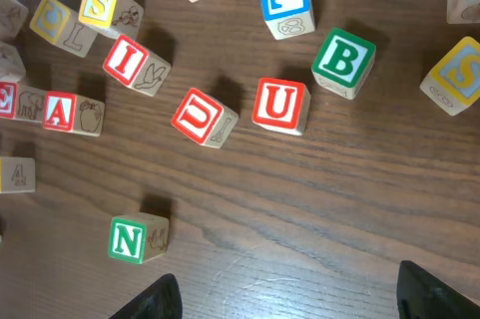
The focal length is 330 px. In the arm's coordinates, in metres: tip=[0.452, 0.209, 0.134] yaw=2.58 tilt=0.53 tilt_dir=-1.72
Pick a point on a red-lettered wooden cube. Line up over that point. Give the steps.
Red-lettered wooden cube: at (204, 119)
Spot straight below the gripper: (324, 237)
Offset right in the picture ≈ -0.077 m
Offset up in the picture ≈ 0.081 m
Picture right, in the arm's axes = (cos(yaw), sin(yaw)) = (cos(2.58), sin(2.58)) = (-0.846, 0.533)
Picture up, in the arm's axes = (-sin(yaw), cos(yaw)) = (-0.533, -0.846)
Move = offset right × picture right + offset up × picture up = -0.077 × (-0.846, 0.533) + 0.081 × (-0.533, -0.846) = (0.022, -0.110) m
Goal = tip + move = (0.452, 0.209) + (0.022, -0.110) = (0.474, 0.099) m
Distance to move = √(0.022² + (-0.110)²) = 0.112 m
Lined up to begin with (within 0.02 m)? 0.112 ≥ 0.02, so no
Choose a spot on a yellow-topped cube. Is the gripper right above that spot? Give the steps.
Yellow-topped cube: at (467, 71)
Spot straight below the gripper: (324, 237)
Offset right in the picture ≈ 0.084 m
Offset up in the picture ≈ 0.100 m
Picture right, in the arm's axes = (cos(yaw), sin(yaw)) = (cos(2.58), sin(2.58)) = (-0.846, 0.533)
Picture up, in the arm's axes = (-sin(yaw), cos(yaw)) = (-0.533, -0.846)
Move = offset right × picture right + offset up × picture up = 0.084 × (-0.846, 0.533) + 0.100 × (-0.533, -0.846) = (-0.124, -0.040) m
Goal = tip + move = (0.452, 0.209) + (-0.124, -0.040) = (0.328, 0.169) m
Distance to move = √((-0.124)² + (-0.040)²) = 0.130 m
Lined up (within 0.02 m)? 0.130 ≥ 0.02, so no
